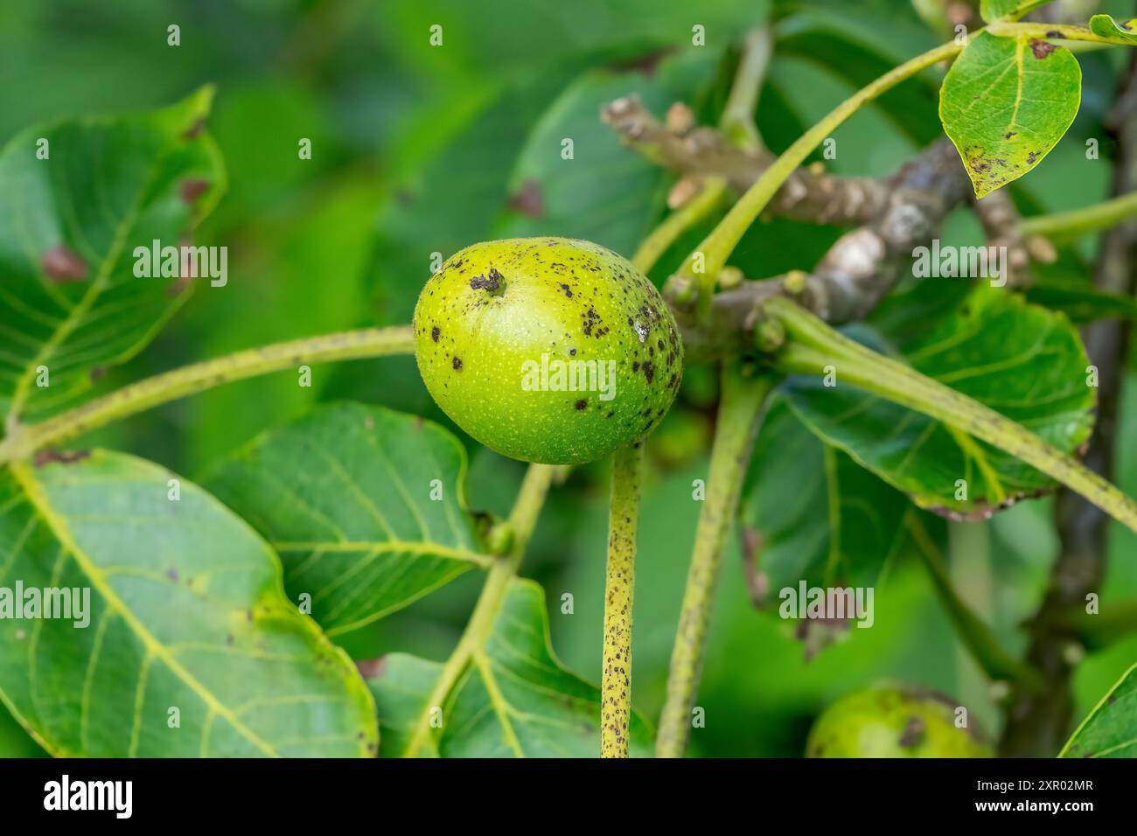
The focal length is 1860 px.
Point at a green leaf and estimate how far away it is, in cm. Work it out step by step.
Position in the image: (980, 371)
Edges: (837, 446), (1087, 362)
Apparent span = √((1087 − 837)² + (446 − 362)²) = 264 px
Real span ≈ 5.2 cm
Distance = focal length × real span / apparent span = 1860 × 5.2 / 264 = 36.6 cm
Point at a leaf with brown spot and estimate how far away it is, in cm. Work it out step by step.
Position in the image: (1007, 106)
Edges: (971, 182), (1042, 41)
Apparent span = √((1042 − 971)² + (182 − 41)²) = 158 px
Real span ≈ 2.6 cm
Distance = focal length × real span / apparent span = 1860 × 2.6 / 158 = 30.6 cm
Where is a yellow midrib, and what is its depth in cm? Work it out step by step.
Position in the image: (124, 611)
Edges: (10, 465), (272, 756)
Apparent span = √((272 − 10)² + (756 − 465)²) = 392 px
Real span ≈ 7.5 cm
Distance = focal length × real span / apparent span = 1860 × 7.5 / 392 = 35.6 cm
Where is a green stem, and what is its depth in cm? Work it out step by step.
Position in the image: (709, 547)
Edges: (666, 755), (747, 370)
Apparent span = √((747 − 666)² + (755 − 370)²) = 393 px
Real span ≈ 7.2 cm
Distance = focal length × real span / apparent span = 1860 × 7.2 / 393 = 34.1 cm
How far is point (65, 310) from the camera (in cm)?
38.2
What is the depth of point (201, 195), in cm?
39.3
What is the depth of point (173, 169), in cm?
39.5
